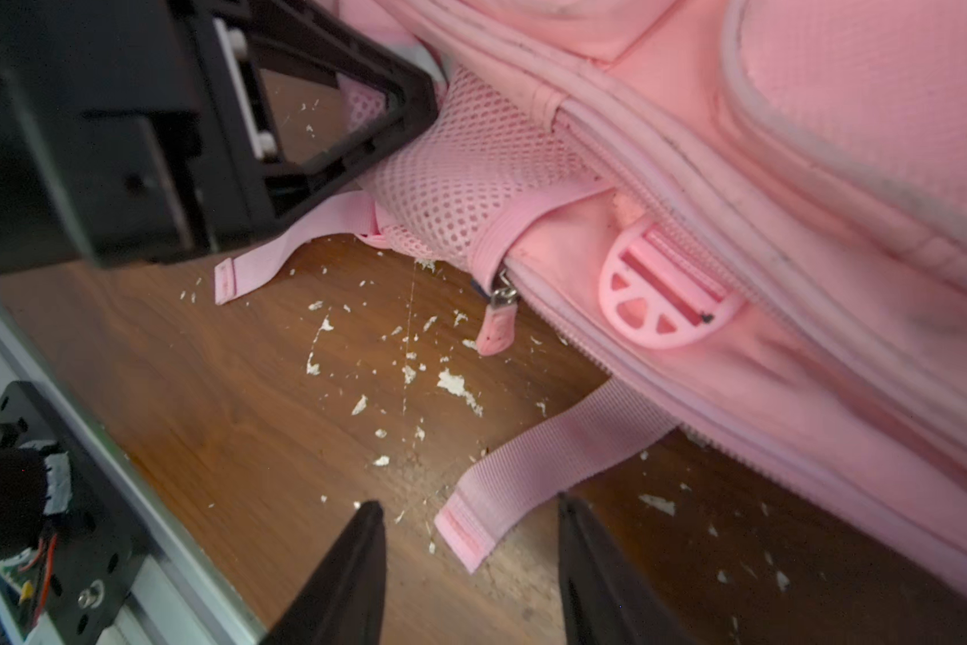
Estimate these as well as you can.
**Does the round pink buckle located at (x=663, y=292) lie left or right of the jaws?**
My answer: right.

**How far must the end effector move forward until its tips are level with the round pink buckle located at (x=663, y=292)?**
3.9 centimeters along the approach axis.

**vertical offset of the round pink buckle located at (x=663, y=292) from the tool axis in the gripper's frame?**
It's 4.0 centimeters up in the gripper's frame.

